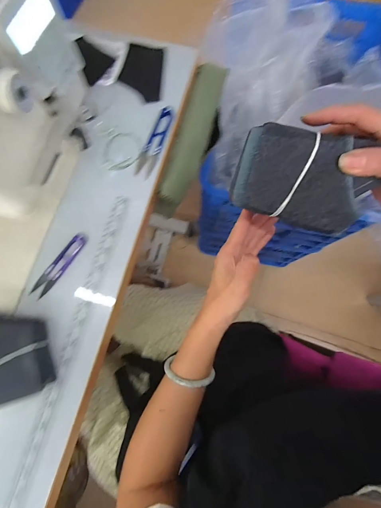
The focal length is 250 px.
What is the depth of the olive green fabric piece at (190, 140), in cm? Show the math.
Opposite edges: (217, 66), (166, 215)
True size ≈ 26.2 cm
Apparent size = √((217 - 166)² + (215 - 66)²) = 157 px
Distance from the camera = focal length × true size / apparent size = 250 × 26.2 / 157 = 41.7 cm
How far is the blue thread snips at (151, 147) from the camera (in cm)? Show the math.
Opposite edges: (166, 106), (138, 174)
True size ≈ 11.3 cm
Apparent size = √((166 - 138)² + (174 - 106)²) = 74 px
Distance from the camera = focal length × true size / apparent size = 250 × 11.3 / 74 = 38.2 cm
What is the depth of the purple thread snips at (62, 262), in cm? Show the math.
Opposite edges: (83, 233), (32, 293)
True size ≈ 10.8 cm
Apparent size = √((83 - 32)² + (293 - 233)²) = 79 px
Distance from the camera = focal length × true size / apparent size = 250 × 10.8 / 79 = 34.2 cm
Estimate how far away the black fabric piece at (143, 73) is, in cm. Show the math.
Opposite edges: (145, 46), (146, 102)
True size ≈ 9.3 cm
Apparent size = √((146 - 145)² + (102 - 46)²) = 56 px
Distance from the camera = focal length × true size / apparent size = 250 × 9.3 / 56 = 41.5 cm
